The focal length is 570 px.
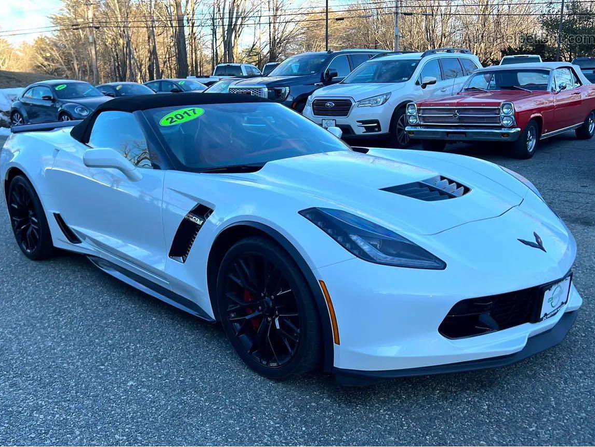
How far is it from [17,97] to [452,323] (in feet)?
57.3

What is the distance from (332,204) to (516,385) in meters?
1.19

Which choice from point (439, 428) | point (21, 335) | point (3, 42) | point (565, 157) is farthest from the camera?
point (3, 42)

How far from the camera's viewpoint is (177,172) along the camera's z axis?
10.3ft

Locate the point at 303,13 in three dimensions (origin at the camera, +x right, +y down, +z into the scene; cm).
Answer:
(57, -2090, 5650)

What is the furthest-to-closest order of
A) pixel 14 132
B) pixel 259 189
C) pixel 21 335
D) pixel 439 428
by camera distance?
pixel 14 132, pixel 21 335, pixel 259 189, pixel 439 428

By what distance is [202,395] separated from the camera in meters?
2.63

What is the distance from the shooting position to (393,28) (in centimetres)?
5083

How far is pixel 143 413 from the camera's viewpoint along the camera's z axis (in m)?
2.49

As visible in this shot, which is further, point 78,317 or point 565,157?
point 565,157

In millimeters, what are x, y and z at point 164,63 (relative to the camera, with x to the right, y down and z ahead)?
(-15856, -19087, 67671)

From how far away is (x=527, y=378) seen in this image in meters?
2.69

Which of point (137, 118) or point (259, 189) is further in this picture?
point (137, 118)

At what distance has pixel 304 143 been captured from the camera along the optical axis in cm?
374

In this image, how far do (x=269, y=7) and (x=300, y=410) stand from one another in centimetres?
5574

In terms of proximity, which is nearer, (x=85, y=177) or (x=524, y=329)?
(x=524, y=329)

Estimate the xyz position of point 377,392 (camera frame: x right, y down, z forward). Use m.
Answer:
(0.37, 0.78, 2.61)

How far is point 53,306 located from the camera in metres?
3.71

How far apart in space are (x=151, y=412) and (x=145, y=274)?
3.50ft

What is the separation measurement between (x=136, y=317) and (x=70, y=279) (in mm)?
985

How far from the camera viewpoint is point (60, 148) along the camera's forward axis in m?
4.20

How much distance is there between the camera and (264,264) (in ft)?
8.64

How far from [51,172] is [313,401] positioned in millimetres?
2774
